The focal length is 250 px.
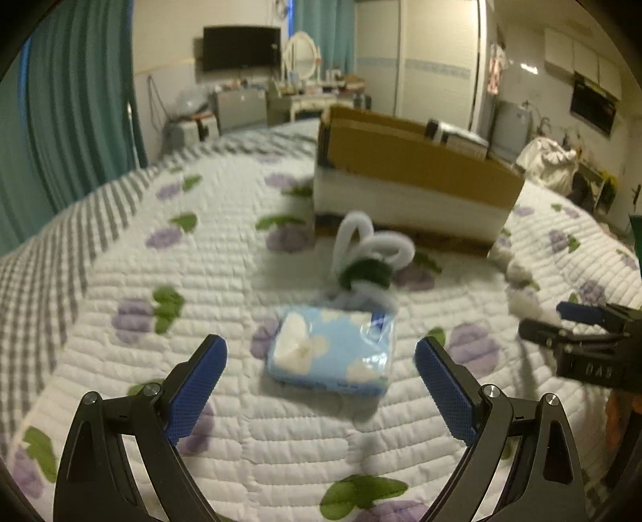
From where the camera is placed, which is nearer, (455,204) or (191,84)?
(455,204)

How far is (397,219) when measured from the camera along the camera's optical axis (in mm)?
219

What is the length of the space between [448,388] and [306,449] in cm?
9.2

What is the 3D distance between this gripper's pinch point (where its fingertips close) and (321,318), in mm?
27

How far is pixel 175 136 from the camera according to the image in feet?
4.396

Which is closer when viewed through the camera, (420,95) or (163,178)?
(163,178)

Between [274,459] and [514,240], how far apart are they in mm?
368

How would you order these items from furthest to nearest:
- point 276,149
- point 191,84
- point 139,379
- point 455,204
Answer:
point 191,84 > point 276,149 > point 455,204 > point 139,379

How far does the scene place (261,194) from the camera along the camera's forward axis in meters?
0.291

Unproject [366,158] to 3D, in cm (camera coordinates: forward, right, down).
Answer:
(18.3, 3.9, -9.0)

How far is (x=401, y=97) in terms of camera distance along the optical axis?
197.0 centimetres

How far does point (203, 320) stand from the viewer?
0.174m

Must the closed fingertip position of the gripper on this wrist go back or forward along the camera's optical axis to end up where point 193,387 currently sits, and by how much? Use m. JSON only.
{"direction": "back", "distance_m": 0.053}

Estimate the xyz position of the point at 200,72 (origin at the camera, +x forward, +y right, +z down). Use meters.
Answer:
(1.313, -0.926, -1.545)

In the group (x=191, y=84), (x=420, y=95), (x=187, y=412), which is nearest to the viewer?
(x=187, y=412)

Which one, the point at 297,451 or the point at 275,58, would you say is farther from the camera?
the point at 275,58

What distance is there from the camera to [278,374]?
0.138m

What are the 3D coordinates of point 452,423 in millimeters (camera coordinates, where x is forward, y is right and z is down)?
(69, 50, 57)

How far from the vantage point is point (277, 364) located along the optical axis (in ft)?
0.452

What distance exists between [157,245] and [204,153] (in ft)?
0.781

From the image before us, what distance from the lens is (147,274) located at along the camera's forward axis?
0.629ft

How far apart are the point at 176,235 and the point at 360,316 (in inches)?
8.00

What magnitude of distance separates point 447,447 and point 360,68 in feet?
10.225

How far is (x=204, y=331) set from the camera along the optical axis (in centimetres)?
16.8

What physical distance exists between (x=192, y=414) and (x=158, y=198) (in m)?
0.311

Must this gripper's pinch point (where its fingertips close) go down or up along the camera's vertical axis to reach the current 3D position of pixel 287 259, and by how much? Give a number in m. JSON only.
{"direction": "up", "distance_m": 0.044}

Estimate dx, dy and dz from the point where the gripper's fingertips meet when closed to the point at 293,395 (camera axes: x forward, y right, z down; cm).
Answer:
(1.1, -1.5, 4.4)
